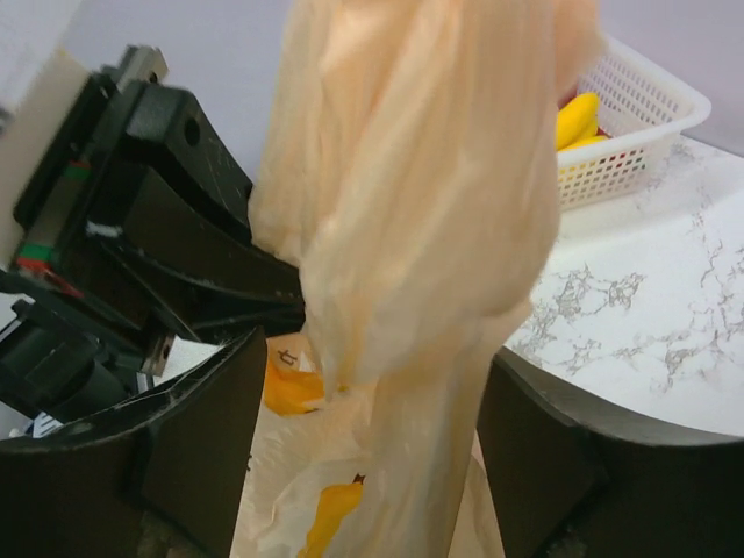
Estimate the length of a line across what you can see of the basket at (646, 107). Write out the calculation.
True size ≈ 17.2 cm
Opposite edges: (572, 207), (663, 69)
Size in pixels = √((663 - 572)² + (207 - 69)²) = 165 px
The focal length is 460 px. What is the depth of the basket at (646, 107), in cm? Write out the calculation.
Distance from the camera = focal length · true size / size in pixels = 460 · 17.2 / 165 = 48.0 cm
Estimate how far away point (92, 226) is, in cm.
10.9
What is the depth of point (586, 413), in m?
0.082
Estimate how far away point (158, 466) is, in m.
0.074
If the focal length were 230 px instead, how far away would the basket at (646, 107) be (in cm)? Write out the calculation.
Distance from the camera = focal length · true size / size in pixels = 230 · 17.2 / 165 = 24.0 cm
